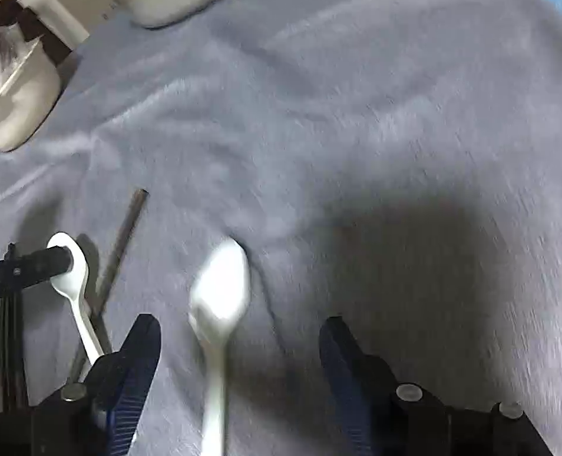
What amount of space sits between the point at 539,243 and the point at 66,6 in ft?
6.165

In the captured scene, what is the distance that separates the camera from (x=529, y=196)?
0.128m

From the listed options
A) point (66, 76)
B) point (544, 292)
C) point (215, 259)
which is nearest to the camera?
point (544, 292)

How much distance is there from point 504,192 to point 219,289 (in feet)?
0.443

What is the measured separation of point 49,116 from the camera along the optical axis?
1.327ft

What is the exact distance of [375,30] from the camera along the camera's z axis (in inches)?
8.30

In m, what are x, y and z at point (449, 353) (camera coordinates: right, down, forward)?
(0.063, 0.045, 0.117)

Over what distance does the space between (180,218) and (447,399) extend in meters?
0.163

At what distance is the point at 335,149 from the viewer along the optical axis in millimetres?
179

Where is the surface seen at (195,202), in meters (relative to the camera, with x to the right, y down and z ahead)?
(-0.048, -0.015, 0.202)

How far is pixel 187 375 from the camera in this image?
153 mm

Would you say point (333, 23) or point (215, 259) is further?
point (333, 23)

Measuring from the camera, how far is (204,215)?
194mm

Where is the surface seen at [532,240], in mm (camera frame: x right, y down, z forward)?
(102, 5, 121)

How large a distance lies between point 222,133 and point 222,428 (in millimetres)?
169

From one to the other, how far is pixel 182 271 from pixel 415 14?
0.224 metres

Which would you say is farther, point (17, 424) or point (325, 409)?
point (325, 409)

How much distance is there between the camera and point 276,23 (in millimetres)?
262

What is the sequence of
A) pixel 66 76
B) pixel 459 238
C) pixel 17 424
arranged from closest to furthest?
pixel 17 424 → pixel 459 238 → pixel 66 76

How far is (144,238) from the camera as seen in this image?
0.675 ft

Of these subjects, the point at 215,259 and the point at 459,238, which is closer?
the point at 459,238

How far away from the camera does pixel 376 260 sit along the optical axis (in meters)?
0.146
